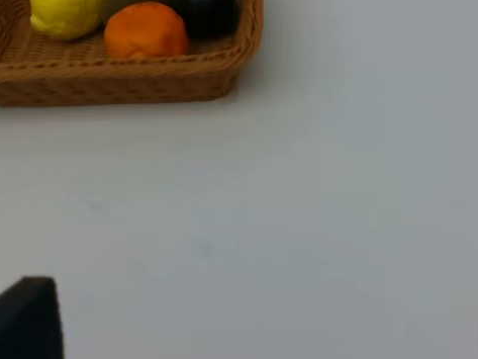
Please estimate the fingertips' distance from the tan basket @ (105,78).
A: 153 cm B: 21 cm C: 41 cm D: 79 cm
C
